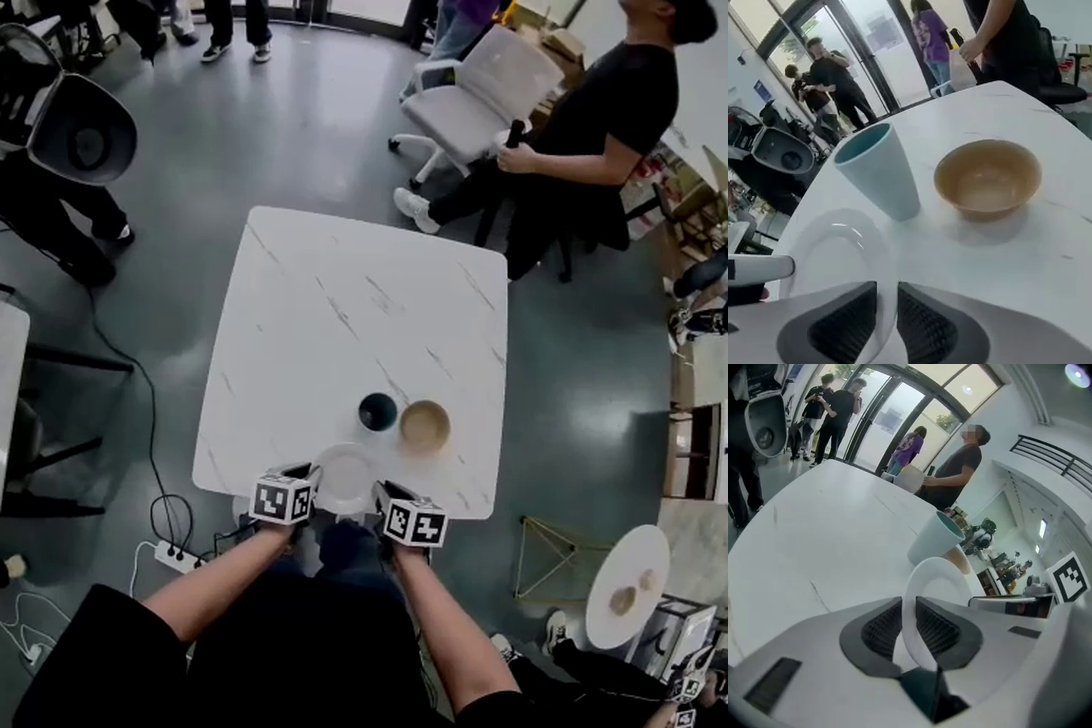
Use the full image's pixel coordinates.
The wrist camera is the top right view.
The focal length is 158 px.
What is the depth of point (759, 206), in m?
2.856
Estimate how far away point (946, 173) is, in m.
0.197
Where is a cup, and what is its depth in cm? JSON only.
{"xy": [878, 174], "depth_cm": 16.0}
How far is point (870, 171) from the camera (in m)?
0.155
